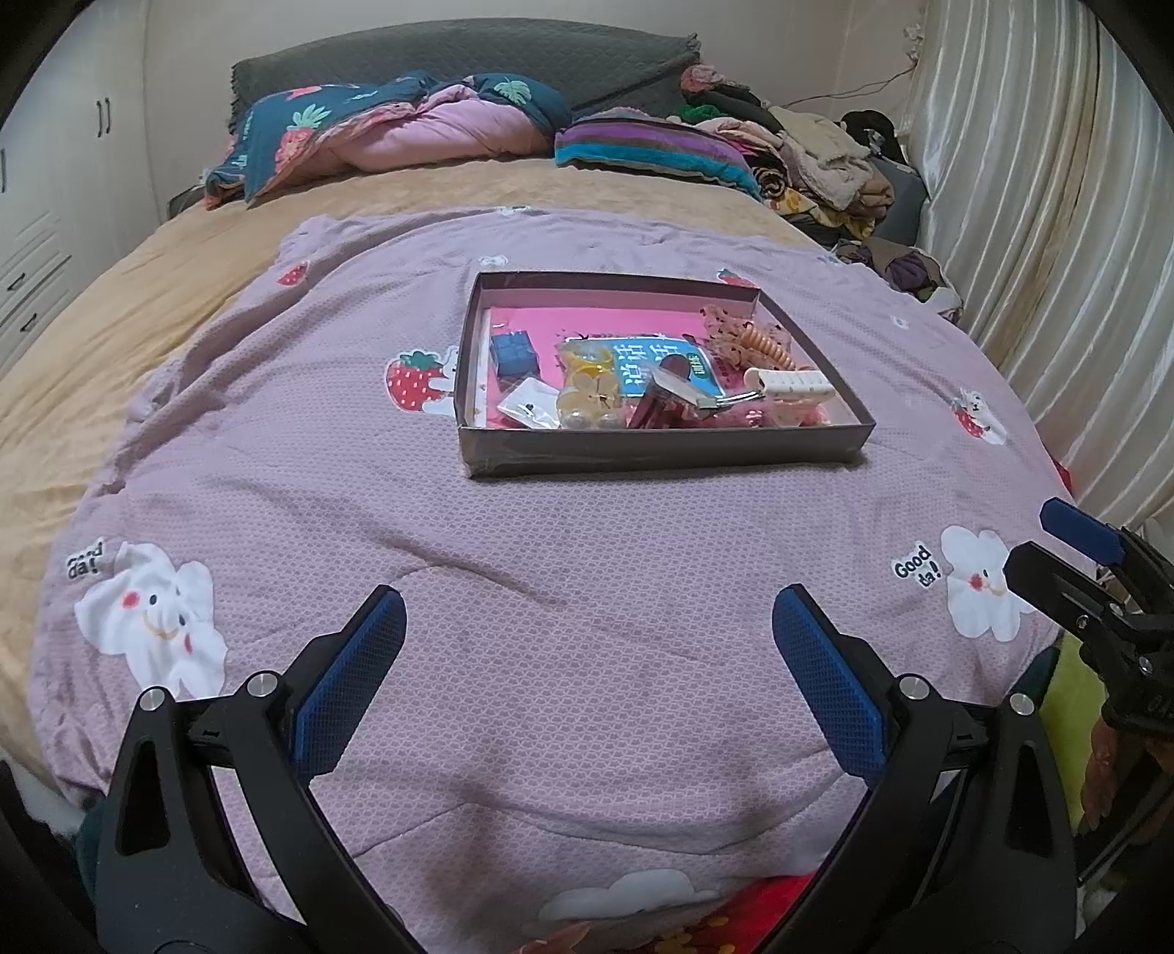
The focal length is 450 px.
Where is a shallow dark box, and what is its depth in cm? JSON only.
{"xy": [660, 449], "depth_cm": 27.2}
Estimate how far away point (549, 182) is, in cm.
86.0
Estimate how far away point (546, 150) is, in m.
1.121
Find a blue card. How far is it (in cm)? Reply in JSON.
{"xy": [632, 356], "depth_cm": 37.0}
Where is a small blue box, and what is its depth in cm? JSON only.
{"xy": [513, 354], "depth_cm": 31.8}
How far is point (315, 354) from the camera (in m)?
0.326
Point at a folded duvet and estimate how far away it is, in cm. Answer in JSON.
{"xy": [411, 139], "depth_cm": 91.5}
